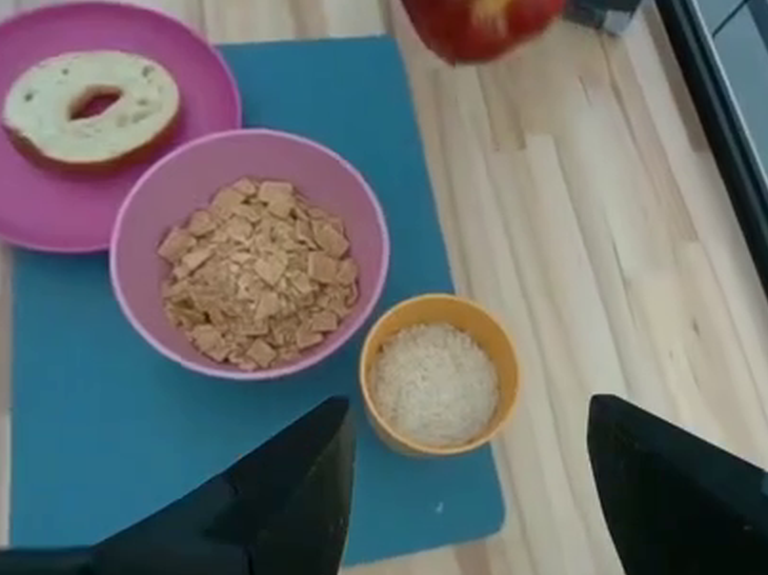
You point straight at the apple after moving 1.5 cm to the right and 8.5 cm up.
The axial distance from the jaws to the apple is 18.5 cm.
